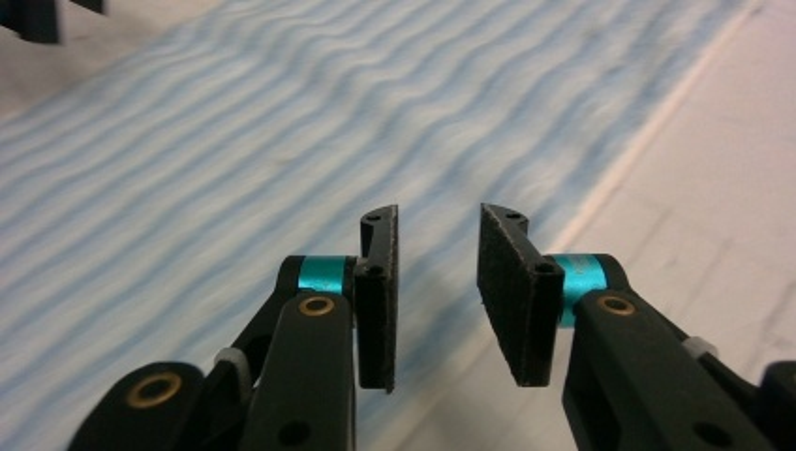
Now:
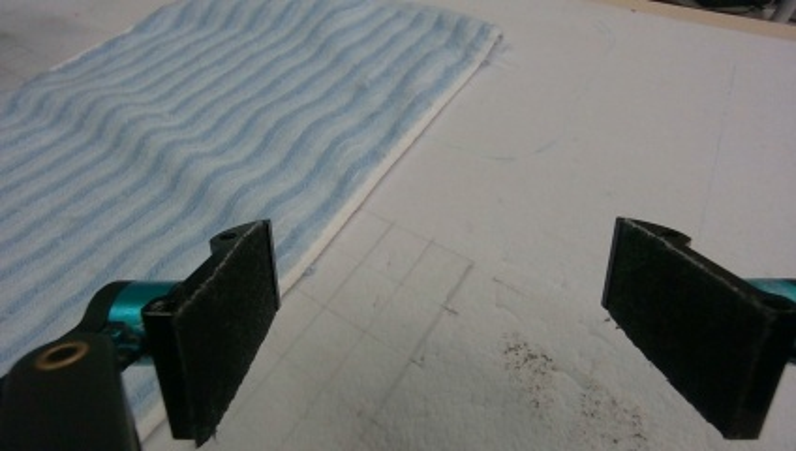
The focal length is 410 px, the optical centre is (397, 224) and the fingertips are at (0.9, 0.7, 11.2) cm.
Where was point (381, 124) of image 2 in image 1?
[630, 82]
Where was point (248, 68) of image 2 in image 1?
[447, 3]
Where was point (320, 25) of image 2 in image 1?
out of view
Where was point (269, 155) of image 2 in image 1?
[494, 108]
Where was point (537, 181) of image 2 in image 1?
out of view
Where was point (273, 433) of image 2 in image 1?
out of view
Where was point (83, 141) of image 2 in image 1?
[278, 75]
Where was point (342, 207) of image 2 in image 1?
[600, 182]
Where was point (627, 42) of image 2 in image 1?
out of view
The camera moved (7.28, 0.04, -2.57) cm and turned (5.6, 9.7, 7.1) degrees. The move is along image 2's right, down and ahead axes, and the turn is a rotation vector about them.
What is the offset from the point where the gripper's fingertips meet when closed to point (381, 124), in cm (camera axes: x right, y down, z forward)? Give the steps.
In image 1: (630, 82)
Lens distortion: small
With the camera's turn undone = (630, 82) rotated by (-5.6, -9.7, -7.1) degrees = (526, 113)
Parallax in x = 526 - 381 = 145 px
Pixels from centre = 526 - 397 = 129 px
Depth = (focal length * move right - pixels from centre * move ahead) / parallax = (410 * 7.28 - 129 * (-2.57)) / 145 = (2984.8 - (-331.53)) / 145 = 3316.33 / 145 = 22.9 cm
Right of the camera = (x - centre x) * depth / focal length = (381 - 397) * 22.9 / 410 = -0.9 cm
Down from the camera = (y - centre y) * depth / focal length = (124 - 224) * 22.9 / 410 = -5.6 cm
From the fingertips = (right, down, depth) - fingertips = (-0.9, -5.6, 22.9) - (0.9, 0.7, 11.2) = (-1.8, -6.3, 11.7) cm
Between the fingers? no
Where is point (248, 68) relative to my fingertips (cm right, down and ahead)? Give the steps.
In image 1: (447, 3)
Lens distortion: small
With the camera's turn undone = (447, 3) rotated by (-5.6, -9.7, -7.1) degrees = (353, 52)
Parallax in x = 353 - 248 = 105 px
Pixels from centre = 353 - 397 = -44 px
Depth = (focal length * move right - pixels from centre * move ahead) / parallax = (410 * 7.28 - (-44) * (-2.57)) / 105 = (2984.8 - 113.08) / 105 = 2871.72 / 105 = 27.3 cm
Right of the camera = (x - centre x) * depth / focal length = (248 - 397) * 27.3 / 410 = -9.9 cm
Down from the camera = (y - centre y) * depth / focal length = (68 - 224) * 27.3 / 410 = -10.4 cm
From the fingertips = (right, down, depth) - fingertips = (-9.9, -10.4, 27.3) - (0.9, 0.7, 11.2) = (-10.8, -11.1, 16.1) cm
Between the fingers? no
